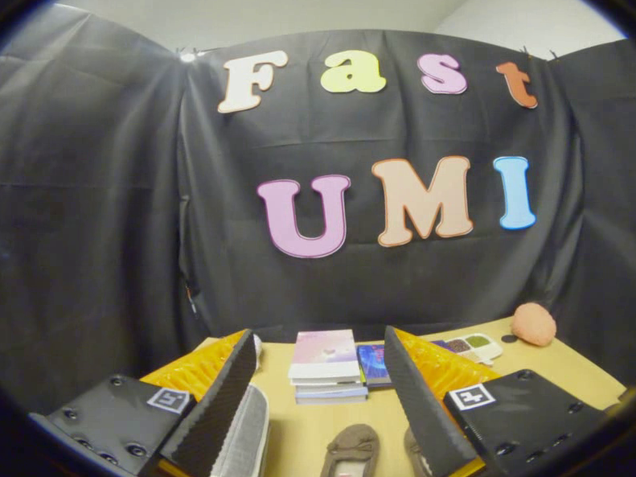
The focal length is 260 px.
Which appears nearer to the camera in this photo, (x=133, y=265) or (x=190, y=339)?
(x=133, y=265)

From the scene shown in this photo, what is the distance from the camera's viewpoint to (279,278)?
3.027 feet

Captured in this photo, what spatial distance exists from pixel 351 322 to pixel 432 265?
1.229 ft

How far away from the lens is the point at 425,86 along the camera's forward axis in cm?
79.1

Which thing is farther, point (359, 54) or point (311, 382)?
point (359, 54)

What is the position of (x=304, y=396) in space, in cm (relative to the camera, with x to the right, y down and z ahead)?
(-3.3, 40.4, 48.7)

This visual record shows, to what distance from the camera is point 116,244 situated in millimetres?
656

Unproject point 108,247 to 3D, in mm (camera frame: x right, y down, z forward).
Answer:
(-647, 37, 624)

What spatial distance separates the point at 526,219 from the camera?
31.57 inches

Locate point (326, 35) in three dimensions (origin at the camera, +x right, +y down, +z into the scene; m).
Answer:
(0.025, -0.980, 0.793)

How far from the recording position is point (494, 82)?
74.8 centimetres

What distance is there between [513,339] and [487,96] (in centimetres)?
105.3

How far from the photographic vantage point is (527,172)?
2.564 feet

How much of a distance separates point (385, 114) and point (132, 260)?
1.039 metres

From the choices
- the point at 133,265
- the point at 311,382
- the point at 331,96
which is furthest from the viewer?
the point at 331,96

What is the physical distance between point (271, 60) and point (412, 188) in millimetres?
814

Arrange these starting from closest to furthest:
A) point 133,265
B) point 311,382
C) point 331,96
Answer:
point 311,382, point 133,265, point 331,96

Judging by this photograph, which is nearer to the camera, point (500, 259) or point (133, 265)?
point (133, 265)

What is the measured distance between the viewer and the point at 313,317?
3.051 feet

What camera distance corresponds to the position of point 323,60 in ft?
2.657

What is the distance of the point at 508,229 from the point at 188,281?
124.4cm

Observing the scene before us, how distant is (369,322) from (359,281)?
0.611 feet

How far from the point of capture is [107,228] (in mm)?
625
